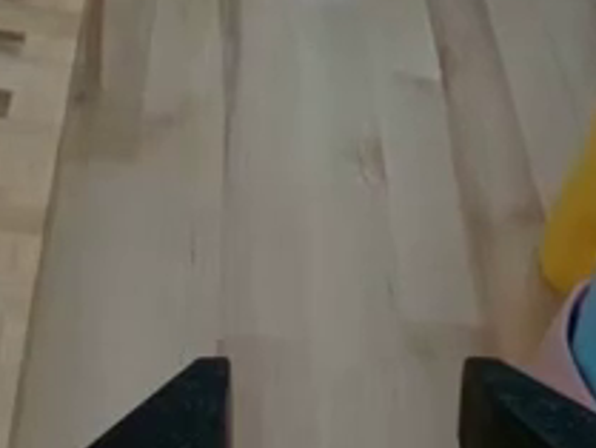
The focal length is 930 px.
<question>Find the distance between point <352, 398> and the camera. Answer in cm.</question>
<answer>43.2 cm</answer>
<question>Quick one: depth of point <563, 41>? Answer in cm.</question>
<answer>66.5 cm</answer>
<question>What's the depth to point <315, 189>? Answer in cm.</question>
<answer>51.7 cm</answer>
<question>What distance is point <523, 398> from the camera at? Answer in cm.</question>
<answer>9.4 cm</answer>
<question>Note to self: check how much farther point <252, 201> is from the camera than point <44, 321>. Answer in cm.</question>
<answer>7.6 cm</answer>
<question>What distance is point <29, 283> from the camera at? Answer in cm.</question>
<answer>23.0 cm</answer>
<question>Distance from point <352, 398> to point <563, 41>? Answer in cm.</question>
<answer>35.4 cm</answer>
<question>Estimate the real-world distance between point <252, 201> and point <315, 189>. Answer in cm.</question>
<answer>3.9 cm</answer>
